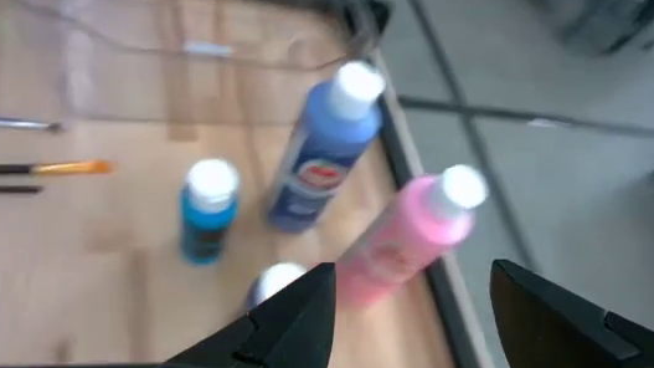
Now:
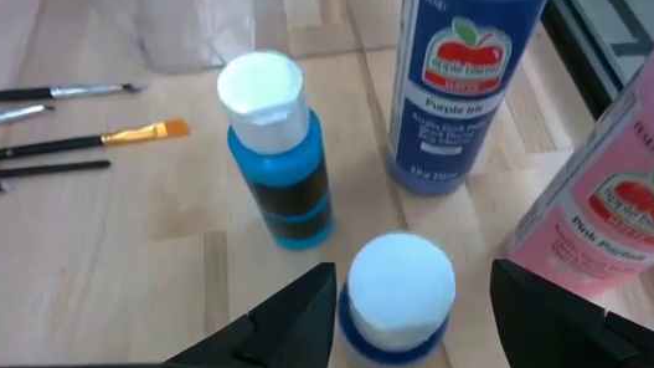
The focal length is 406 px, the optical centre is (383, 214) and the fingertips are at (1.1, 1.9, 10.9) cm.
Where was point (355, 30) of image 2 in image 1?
[245, 108]
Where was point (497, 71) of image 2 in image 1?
[337, 180]
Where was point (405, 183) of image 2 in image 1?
[275, 224]
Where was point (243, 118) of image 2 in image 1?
[204, 198]
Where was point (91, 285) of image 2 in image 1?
[31, 286]
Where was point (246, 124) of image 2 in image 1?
[203, 201]
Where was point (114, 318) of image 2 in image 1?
[53, 313]
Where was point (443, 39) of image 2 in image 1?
[311, 164]
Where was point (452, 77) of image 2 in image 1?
[313, 179]
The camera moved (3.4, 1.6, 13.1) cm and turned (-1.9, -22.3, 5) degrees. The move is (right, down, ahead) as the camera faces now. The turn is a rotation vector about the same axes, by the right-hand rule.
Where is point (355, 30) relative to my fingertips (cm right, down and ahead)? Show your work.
Same point in image 1: (245, 108)
Lens distortion: small
Without the rotation = (245, 108) rotated by (1.9, 22.3, -5) degrees = (399, 105)
Parallax in y = 105 - 30 = 75 px
Pixels from centre = 105 - 214 = -109 px
Depth = (focal length * move down - pixels from centre * move ahead) / parallax = (406 * 1.6 - (-109) * 13.1) / 75 = (649.6 - (-1427.9)) / 75 = 2077.5 / 75 = 27.7 cm
Right of the camera = (x - centre x) * depth / focal length = (355 - 383) * 27.7 / 406 = -1.9 cm
Down from the camera = (y - centre y) * depth / focal length = (30 - 214) * 27.7 / 406 = -12.6 cm
From the fingertips = (right, down, depth) - fingertips = (-1.9, -12.6, 27.7) - (1.1, 1.9, 10.9) = (-3.0, -14.5, 16.8) cm
Is that point where the fingertips would close? no
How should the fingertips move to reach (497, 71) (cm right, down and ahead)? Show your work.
Same point in image 1: (337, 180)
Lens distortion: small
Without the rotation = (337, 180) rotated by (1.9, 22.3, -5) degrees = (494, 162)
Parallax in y = 162 - 71 = 91 px
Pixels from centre = 162 - 214 = -52 px
Depth = (focal length * move down - pixels from centre * move ahead) / parallax = (406 * 1.6 - (-52) * 13.1) / 91 = (649.6 - (-681.2)) / 91 = 1330.8 / 91 = 14.6 cm
Right of the camera = (x - centre x) * depth / focal length = (497 - 383) * 14.6 / 406 = 4.1 cm
Down from the camera = (y - centre y) * depth / focal length = (71 - 214) * 14.6 / 406 = -5.1 cm
From the fingertips = (right, down, depth) - fingertips = (4.1, -5.1, 14.6) - (1.1, 1.9, 10.9) = (3.0, -7.0, 3.7) cm
Is that point where the fingertips would close? no
